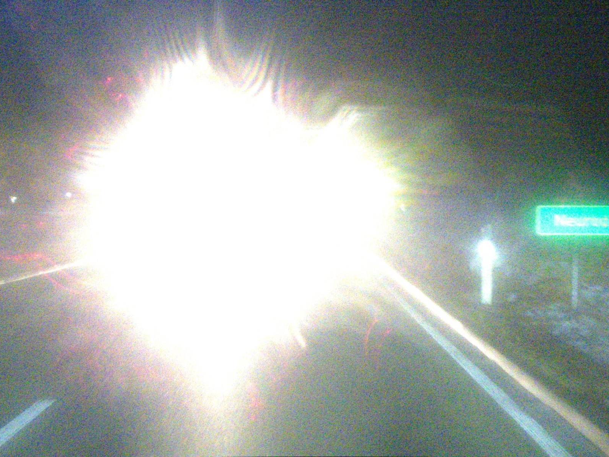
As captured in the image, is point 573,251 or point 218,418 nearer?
point 218,418

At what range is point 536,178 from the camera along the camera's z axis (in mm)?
15540

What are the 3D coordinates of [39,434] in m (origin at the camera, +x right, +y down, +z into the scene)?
(-1.74, 1.34, 8.59)

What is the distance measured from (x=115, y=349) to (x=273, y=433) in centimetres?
508

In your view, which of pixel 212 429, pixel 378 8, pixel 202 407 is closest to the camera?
pixel 212 429

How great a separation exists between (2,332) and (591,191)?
7.06 meters

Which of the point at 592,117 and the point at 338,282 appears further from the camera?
the point at 338,282

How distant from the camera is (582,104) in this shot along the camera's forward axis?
15.4 m

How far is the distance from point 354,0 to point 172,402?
57.1 metres

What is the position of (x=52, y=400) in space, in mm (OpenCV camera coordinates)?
(-1902, 1291, 9864)

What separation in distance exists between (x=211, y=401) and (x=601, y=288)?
7044 millimetres

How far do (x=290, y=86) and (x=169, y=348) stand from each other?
53.3 meters

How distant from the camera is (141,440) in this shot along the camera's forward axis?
8.48m

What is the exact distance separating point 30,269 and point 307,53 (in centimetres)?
3986

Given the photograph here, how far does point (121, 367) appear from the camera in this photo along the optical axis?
11.8 metres

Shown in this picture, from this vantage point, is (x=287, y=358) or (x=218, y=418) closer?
(x=218, y=418)

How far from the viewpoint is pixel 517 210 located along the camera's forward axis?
15.5 m

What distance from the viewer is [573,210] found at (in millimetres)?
15455

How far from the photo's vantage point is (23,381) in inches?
422

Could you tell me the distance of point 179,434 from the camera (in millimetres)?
8493

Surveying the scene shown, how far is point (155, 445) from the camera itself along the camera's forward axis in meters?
8.29

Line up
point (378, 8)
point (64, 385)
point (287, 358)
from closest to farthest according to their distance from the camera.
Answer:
point (64, 385) → point (287, 358) → point (378, 8)

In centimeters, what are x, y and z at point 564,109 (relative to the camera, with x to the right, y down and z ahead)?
(308, -141, 1543)
